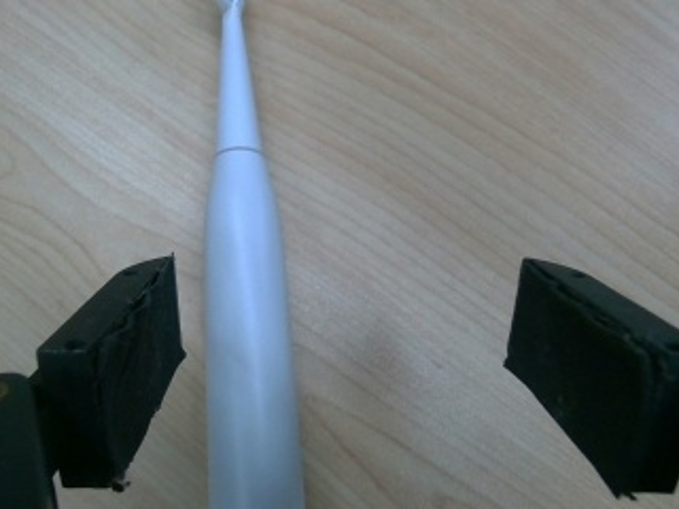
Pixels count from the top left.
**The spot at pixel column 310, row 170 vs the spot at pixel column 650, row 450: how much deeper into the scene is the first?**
Close to 0.094 m.

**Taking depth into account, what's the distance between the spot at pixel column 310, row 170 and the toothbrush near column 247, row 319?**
Estimated: 0.060 m.

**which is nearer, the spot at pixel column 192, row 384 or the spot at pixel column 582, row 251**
The closer one is the spot at pixel column 192, row 384.

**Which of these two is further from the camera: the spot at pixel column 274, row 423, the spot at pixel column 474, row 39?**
My answer is the spot at pixel column 474, row 39.

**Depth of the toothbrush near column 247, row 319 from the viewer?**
0.128 m from the camera.

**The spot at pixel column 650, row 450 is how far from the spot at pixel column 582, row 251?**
0.116 m or so.

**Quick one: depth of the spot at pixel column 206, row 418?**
That's 0.135 m.

